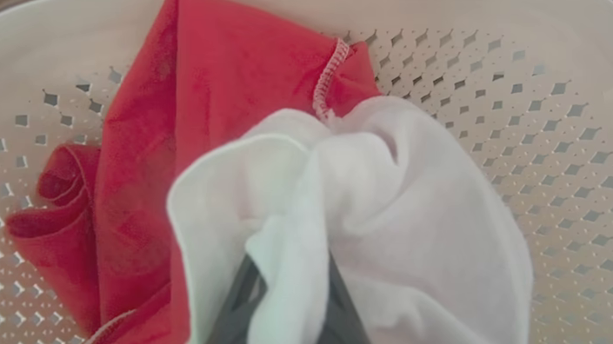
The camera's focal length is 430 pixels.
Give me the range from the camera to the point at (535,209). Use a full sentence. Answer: The photo places the point at (535,209) at a depth of 19.9 cm.
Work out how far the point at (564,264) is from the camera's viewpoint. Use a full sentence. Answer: The camera sees the point at (564,264) at a depth of 19.1 cm.
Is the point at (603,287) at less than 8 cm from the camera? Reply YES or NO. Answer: NO
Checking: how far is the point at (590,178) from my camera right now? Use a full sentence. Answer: The point at (590,178) appears at a camera distance of 17.7 cm.
